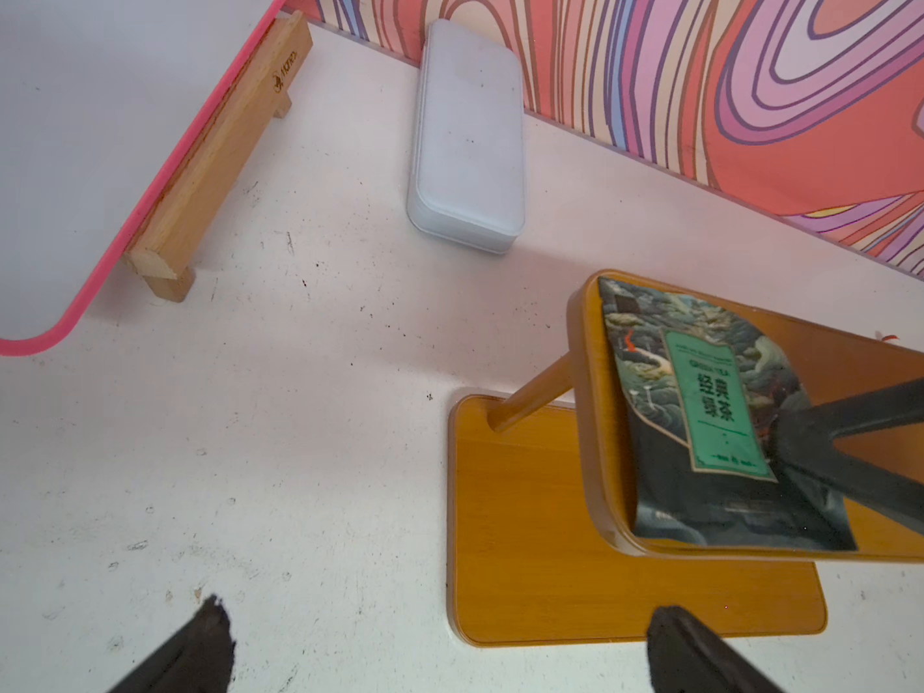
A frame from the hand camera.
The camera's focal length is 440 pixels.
Input: Should the end effector go left or right so it's aligned with the wooden stand near (161, 248)?
Output: left
Input: How far must I push the gripper forward so the fingertips line up with the wooden stand near (161, 248)? Report lengths in centimeters. A rough figure will do. Number only.
Output: 14
